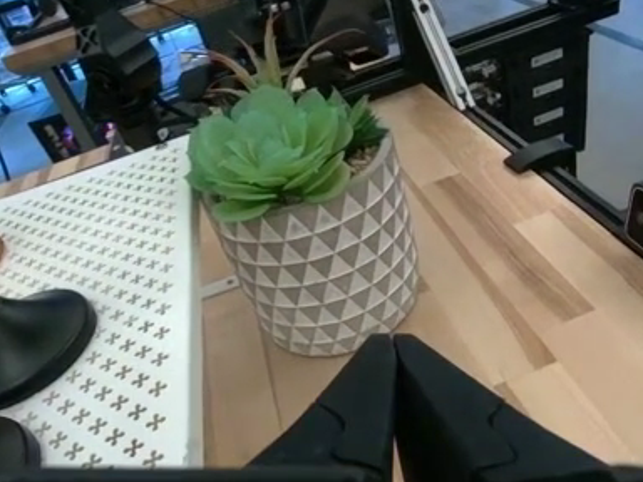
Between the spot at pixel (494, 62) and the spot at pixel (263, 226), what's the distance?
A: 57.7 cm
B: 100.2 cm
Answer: A: 57.7 cm
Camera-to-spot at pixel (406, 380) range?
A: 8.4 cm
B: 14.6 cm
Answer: A: 8.4 cm
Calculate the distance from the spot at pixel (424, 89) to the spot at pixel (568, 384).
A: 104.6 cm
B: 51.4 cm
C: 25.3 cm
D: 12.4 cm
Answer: B: 51.4 cm
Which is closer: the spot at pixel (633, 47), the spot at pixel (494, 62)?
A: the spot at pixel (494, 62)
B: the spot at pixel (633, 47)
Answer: A: the spot at pixel (494, 62)
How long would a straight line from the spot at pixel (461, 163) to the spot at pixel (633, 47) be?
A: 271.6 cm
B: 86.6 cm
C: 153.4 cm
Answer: A: 271.6 cm
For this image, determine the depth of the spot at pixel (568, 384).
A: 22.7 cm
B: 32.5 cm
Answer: B: 32.5 cm
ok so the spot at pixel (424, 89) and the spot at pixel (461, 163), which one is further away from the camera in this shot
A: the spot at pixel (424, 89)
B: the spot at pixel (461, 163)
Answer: A: the spot at pixel (424, 89)
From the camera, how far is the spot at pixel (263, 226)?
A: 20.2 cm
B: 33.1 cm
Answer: B: 33.1 cm
